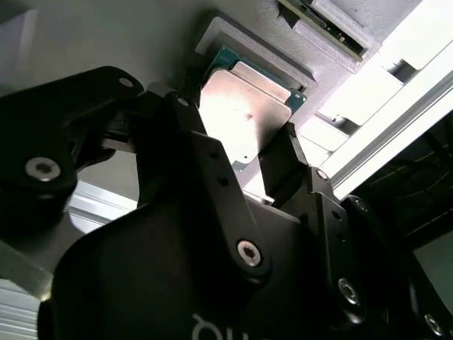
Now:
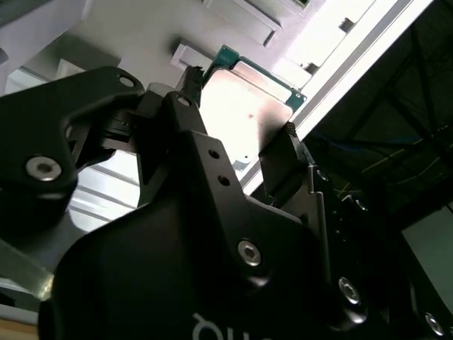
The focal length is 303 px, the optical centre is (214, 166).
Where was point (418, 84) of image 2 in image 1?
hidden
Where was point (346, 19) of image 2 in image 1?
[404, 62]
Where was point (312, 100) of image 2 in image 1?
[347, 165]
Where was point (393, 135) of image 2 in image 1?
hidden
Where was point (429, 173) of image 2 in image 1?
[439, 187]
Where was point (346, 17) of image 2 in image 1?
[404, 59]
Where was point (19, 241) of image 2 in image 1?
on the gripper
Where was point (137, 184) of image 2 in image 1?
hidden
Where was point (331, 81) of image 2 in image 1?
[374, 143]
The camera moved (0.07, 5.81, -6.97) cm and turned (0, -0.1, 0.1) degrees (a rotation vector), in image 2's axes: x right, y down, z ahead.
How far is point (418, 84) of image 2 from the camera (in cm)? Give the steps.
Match in image 1: hidden, so can't triangulate
Depth by eye ≈ 108.9 cm
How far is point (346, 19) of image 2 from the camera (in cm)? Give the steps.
Match in image 1: (404, 62)
Lens distortion: small
Corrected for the turn = (404, 62) rotated by (0, 0.1, -0.1) degrees = (405, 62)
Parallax in x = 405 - 346 = 59 px
Pixels from centre = 405 - 214 = 191 px
Depth = (focal length * move right - pixels from centre * move ahead) / parallax = (303 * 0.07 - 191 * (-6.97)) / 59 = (21.21 - (-1331.27)) / 59 = 1352.48 / 59 = 22.9 cm
